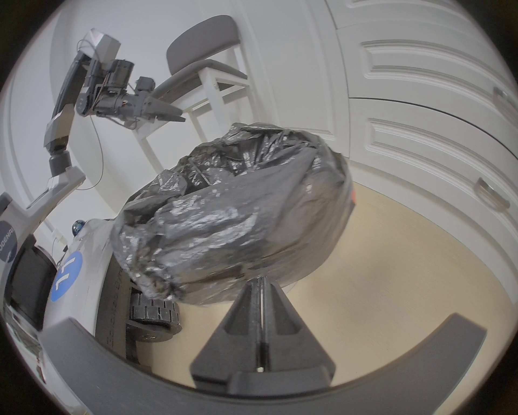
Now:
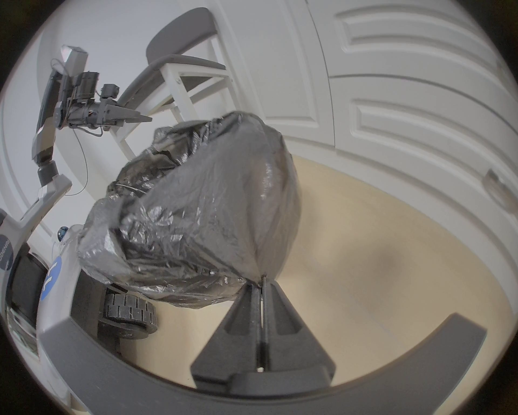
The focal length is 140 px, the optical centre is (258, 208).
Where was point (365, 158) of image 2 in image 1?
[376, 169]
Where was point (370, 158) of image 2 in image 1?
[380, 169]
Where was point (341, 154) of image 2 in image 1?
[354, 165]
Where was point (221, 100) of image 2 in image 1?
[236, 108]
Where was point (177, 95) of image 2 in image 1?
[214, 100]
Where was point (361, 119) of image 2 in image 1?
[375, 135]
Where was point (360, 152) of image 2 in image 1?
[372, 164]
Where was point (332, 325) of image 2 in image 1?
[359, 310]
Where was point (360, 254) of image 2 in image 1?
[375, 250]
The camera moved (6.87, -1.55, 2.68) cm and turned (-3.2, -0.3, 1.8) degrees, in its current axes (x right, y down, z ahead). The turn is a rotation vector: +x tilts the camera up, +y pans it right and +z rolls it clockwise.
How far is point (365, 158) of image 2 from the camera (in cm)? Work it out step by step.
Match in image 1: (376, 169)
Lens distortion: too large to triangulate
Depth ≈ 27.8 cm
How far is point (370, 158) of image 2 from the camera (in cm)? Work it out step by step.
Match in image 1: (380, 169)
Lens distortion: too large to triangulate
Depth ≈ 26.1 cm
